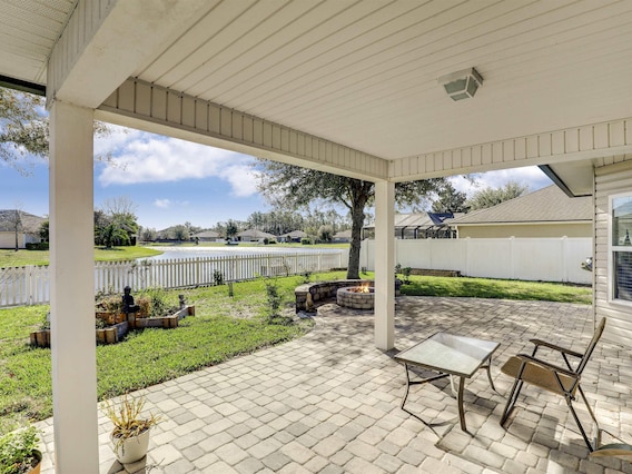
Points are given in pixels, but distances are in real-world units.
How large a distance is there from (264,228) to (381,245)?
37.7 meters

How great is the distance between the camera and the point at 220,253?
1199cm

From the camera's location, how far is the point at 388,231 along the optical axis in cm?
522

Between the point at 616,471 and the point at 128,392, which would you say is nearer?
the point at 616,471

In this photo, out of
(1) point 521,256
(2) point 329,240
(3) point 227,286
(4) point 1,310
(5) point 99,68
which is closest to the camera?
(5) point 99,68

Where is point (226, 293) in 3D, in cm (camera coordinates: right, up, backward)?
(-267, -166, -946)

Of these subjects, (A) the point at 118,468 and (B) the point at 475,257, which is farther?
(B) the point at 475,257

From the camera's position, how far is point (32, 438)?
6.93 feet

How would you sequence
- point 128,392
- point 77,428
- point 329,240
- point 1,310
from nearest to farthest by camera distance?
point 77,428
point 128,392
point 1,310
point 329,240

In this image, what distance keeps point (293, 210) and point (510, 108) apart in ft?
29.1

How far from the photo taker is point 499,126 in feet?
11.9

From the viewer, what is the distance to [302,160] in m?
3.90

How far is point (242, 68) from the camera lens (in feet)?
7.58

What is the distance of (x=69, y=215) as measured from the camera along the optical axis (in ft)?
6.58

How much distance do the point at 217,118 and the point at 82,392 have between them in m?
2.39

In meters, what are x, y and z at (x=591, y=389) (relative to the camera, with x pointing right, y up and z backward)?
(3.21, -1.79, -3.96)

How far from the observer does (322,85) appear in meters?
2.61

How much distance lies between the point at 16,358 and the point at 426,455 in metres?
5.36

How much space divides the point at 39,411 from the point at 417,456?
3.62m

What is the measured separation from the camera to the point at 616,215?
5.85 m

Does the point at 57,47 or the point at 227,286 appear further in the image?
the point at 227,286

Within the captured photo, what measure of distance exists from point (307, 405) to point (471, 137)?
3630 mm

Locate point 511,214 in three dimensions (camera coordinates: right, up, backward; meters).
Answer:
(8.83, 1.04, -15.22)
